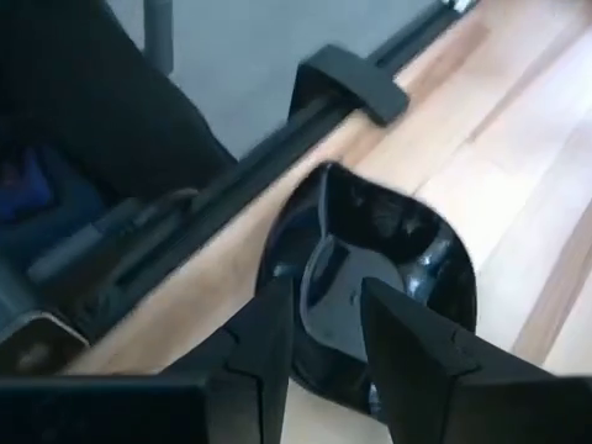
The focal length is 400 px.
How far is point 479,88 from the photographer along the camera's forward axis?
23.7 cm

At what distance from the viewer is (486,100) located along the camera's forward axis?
9.18 inches

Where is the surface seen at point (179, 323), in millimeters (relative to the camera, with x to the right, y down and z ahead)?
(-45, 40, 156)

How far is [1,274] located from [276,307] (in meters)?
0.075

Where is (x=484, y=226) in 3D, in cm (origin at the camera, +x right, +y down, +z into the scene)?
(9.1, 0.2, 19.5)

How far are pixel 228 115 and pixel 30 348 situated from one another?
0.442 ft

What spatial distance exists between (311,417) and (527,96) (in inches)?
8.54

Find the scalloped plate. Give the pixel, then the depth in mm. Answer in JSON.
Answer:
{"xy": [387, 264], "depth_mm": 151}

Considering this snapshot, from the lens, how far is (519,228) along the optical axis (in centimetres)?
19.8

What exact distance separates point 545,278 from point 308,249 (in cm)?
11.9

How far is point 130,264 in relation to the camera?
156 mm

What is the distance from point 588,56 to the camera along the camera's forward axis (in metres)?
0.264

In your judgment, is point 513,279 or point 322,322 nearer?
point 322,322

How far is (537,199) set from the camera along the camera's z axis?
0.207m

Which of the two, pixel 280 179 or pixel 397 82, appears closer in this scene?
pixel 280 179

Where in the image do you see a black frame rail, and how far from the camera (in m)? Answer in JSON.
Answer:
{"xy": [265, 174], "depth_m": 0.190}

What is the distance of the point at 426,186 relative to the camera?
7.88 inches

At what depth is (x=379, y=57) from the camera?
23.3 centimetres

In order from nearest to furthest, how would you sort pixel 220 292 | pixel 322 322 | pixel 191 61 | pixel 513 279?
pixel 322 322
pixel 220 292
pixel 513 279
pixel 191 61
